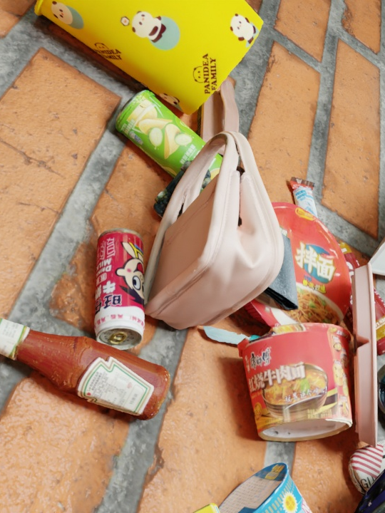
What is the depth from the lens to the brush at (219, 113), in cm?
101.2
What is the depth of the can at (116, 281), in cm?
73.4
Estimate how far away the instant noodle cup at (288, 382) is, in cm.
76.6
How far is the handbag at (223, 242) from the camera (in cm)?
76.5
